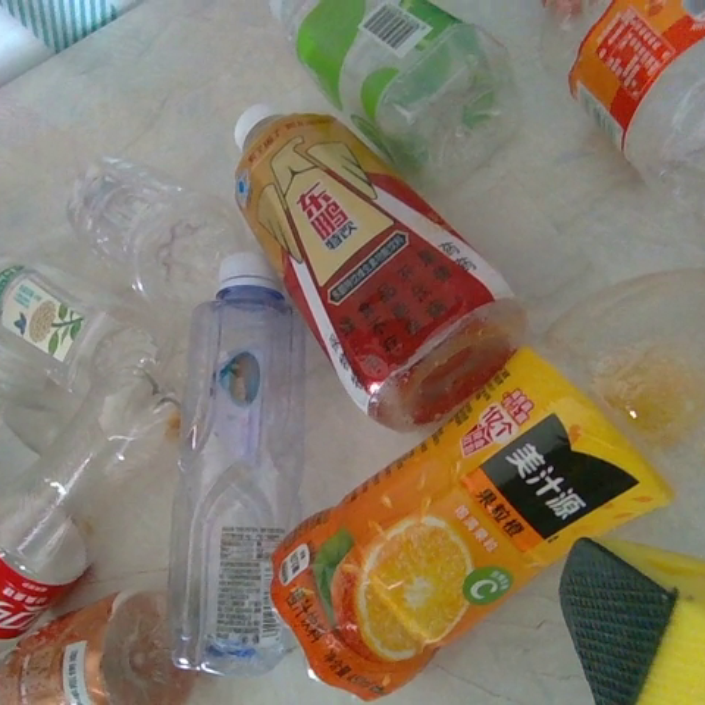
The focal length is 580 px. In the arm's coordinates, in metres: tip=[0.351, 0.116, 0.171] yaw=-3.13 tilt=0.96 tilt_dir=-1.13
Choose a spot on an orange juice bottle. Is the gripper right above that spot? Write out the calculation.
Orange juice bottle: pixel (466, 544)
Going straight down, the gripper lands at: (448, 576)
Error right in the picture ≈ 0.006 m
Error up in the picture ≈ 0.009 m
Picture right, in the arm's axes = (cos(yaw), sin(yaw)) = (cos(-3.13), sin(-3.13)) = (-1.000, -0.012)
Picture up, in the arm's axes = (-sin(yaw), cos(yaw)) = (0.012, -1.000)
Move = error right × picture right + error up × picture up = 0.006 × (-1.000, -0.012) + 0.009 × (0.012, -1.000) = (-0.006, -0.009) m
New position = tip + move = (0.351, 0.116) + (-0.006, -0.009) = (0.345, 0.107) m
Distance to move = √((-0.006)² + (-0.009)²) = 0.011 m
Lined up (within 0.02 m)? 0.011 < 0.02, so yes
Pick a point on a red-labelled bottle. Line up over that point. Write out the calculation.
Red-labelled bottle: pixel (370, 265)
Going straight down, the gripper lands at: (448, 576)
Error right in the picture ≈ -0.013 m
Error up in the picture ≈ 0.106 m
Picture right, in the arm's axes = (cos(yaw), sin(yaw)) = (cos(-3.13), sin(-3.13)) = (-1.000, -0.012)
Picture up, in the arm's axes = (-sin(yaw), cos(yaw)) = (0.012, -1.000)
Move = error right × picture right + error up × picture up = -0.013 × (-1.000, -0.012) + 0.106 × (0.012, -1.000) = (0.014, -0.106) m
New position = tip + move = (0.351, 0.116) + (0.014, -0.106) = (0.365, 0.010) m
Distance to move = √(0.014² + (-0.106)²) = 0.107 m
Already lined up (within 0.02 m)? 0.107 ≥ 0.02, so no
